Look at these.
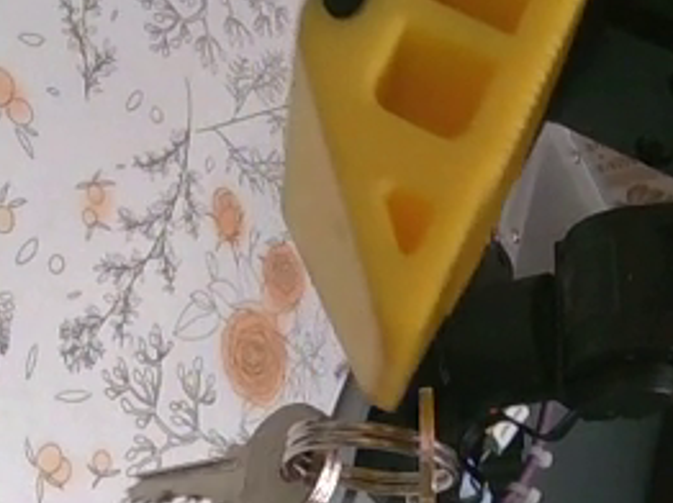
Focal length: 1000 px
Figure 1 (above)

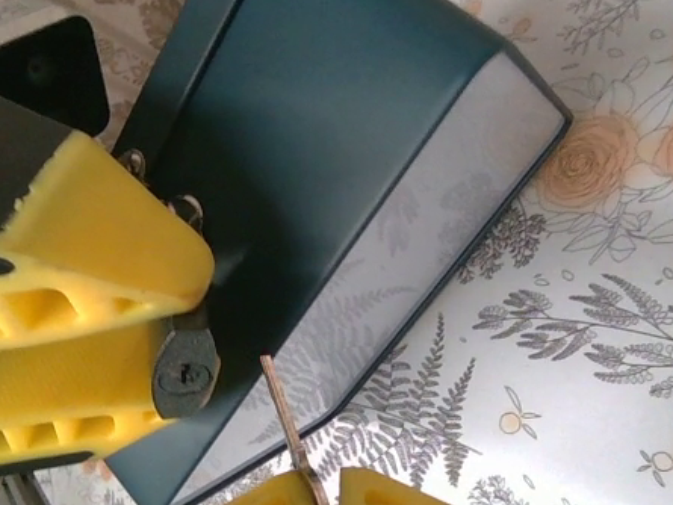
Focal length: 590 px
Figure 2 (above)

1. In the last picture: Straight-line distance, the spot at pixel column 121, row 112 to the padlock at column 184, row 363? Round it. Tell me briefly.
Straight line: 64 cm.
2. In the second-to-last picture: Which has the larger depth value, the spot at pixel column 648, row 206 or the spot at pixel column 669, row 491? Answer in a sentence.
The spot at pixel column 669, row 491 is further away.
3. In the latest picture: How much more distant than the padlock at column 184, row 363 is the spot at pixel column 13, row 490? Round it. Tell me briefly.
Close to 47 cm.
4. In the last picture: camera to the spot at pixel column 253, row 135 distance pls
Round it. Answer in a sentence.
The depth is 14 cm.
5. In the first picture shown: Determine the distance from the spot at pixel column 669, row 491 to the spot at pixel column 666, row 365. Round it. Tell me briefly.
About 37 cm apart.
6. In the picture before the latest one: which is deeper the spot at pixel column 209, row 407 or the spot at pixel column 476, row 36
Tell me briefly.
the spot at pixel column 209, row 407
